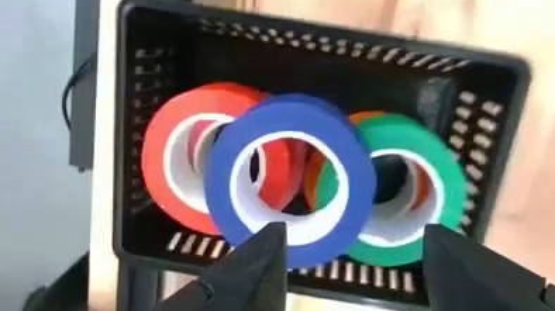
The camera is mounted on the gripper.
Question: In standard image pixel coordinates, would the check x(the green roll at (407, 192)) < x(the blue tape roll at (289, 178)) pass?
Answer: No

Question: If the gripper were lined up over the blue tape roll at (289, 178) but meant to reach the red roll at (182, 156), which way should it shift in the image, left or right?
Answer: Left

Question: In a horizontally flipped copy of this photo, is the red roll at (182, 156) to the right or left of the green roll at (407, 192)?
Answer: Right

